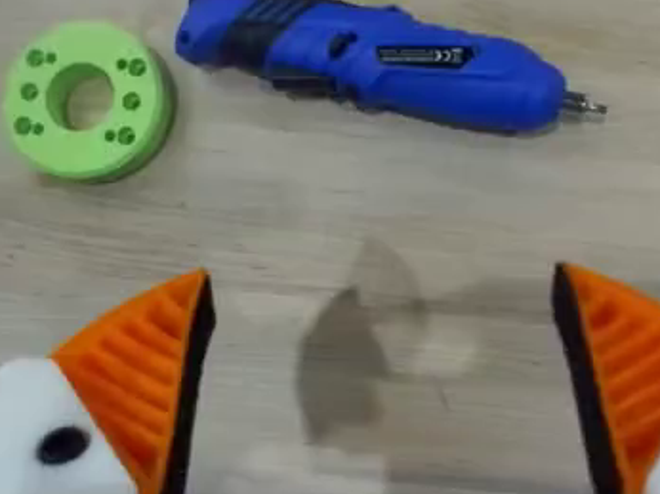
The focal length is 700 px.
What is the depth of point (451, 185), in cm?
38.0
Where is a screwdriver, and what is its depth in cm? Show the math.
Pixel: (329, 48)
Opposite edges: (182, 21), (586, 95)
Apparent size = √((586 - 182)² + (95 - 21)²) = 411 px
Actual size ≈ 21.7 cm
Distance from the camera = focal length × actual size / apparent size = 700 × 21.7 / 411 = 37.0 cm
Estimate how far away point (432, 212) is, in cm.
37.9
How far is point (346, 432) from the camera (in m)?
0.367
